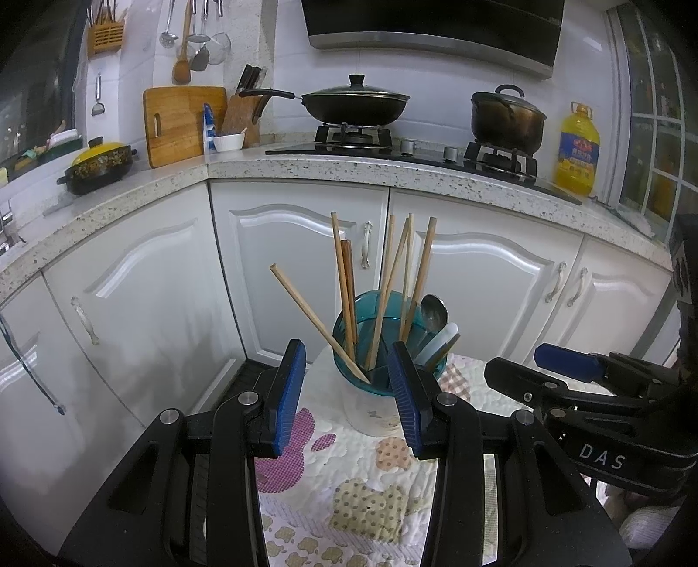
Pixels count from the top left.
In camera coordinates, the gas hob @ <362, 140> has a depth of 69.8 cm.
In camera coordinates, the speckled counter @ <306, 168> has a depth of 48.7 cm.
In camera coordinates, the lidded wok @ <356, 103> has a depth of 57.8 cm.
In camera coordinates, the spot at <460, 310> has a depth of 58.4 cm.
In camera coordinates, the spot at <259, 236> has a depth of 63.1 cm.
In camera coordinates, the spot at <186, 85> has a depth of 62.0 cm.
